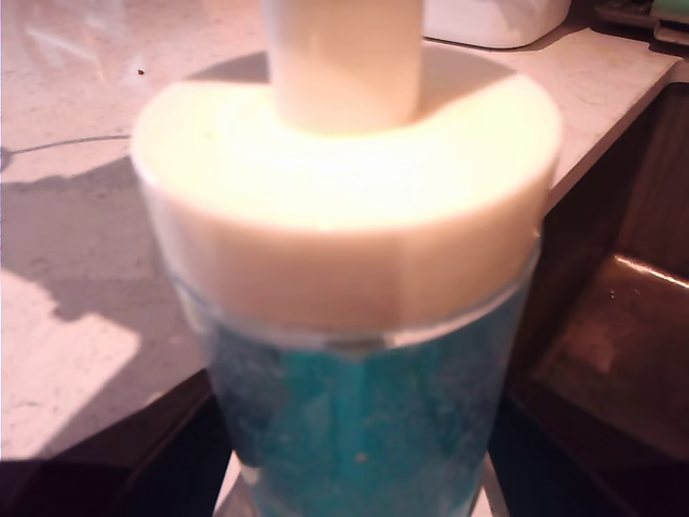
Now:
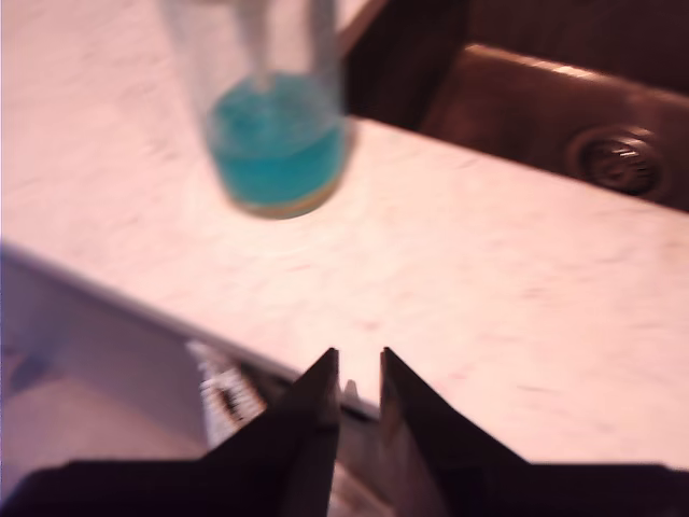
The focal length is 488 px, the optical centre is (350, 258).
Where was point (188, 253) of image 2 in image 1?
out of view
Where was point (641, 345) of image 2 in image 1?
out of view
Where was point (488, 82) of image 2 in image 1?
[637, 304]
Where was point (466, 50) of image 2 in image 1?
[612, 261]
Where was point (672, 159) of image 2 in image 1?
out of view
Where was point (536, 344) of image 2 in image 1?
out of view
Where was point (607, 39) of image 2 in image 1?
out of view
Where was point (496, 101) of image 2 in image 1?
[648, 331]
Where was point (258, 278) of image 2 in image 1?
out of view
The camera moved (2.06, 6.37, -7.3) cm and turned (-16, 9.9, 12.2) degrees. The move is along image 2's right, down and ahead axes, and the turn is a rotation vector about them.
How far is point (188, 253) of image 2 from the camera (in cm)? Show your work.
Match in image 1: out of view, so can't triangulate
Estimated depth: about 21.0 cm
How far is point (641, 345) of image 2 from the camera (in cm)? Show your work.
Match in image 1: out of view, so can't triangulate
Estimated depth: about 18.1 cm
